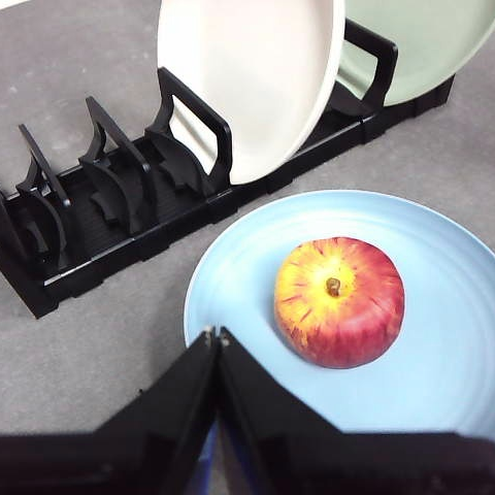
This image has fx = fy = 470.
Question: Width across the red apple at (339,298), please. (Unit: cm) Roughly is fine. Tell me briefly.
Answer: Something like 7 cm.

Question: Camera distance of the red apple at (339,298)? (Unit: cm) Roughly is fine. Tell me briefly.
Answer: Maybe 24 cm.

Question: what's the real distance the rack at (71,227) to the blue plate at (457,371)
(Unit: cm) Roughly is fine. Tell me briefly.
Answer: ~25 cm

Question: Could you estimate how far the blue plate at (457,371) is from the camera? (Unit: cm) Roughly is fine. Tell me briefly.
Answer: About 27 cm from the camera.

